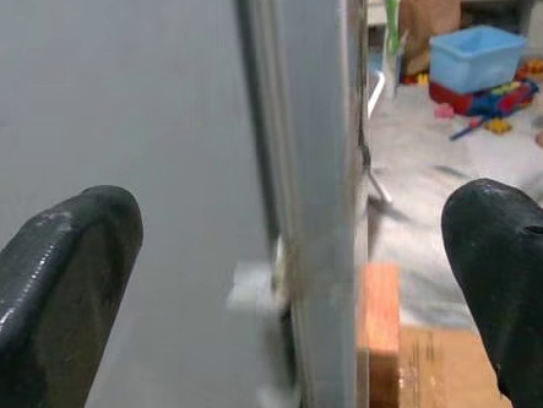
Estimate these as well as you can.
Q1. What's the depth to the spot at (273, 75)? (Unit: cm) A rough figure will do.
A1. 20 cm.

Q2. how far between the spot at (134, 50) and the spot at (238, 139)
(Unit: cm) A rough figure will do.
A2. 6 cm.

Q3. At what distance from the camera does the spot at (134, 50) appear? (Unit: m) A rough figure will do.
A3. 0.21 m.

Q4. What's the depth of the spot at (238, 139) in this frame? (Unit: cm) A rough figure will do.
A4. 22 cm.

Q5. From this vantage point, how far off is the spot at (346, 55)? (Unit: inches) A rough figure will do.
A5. 8 in.

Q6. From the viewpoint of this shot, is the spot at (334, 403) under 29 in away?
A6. Yes.

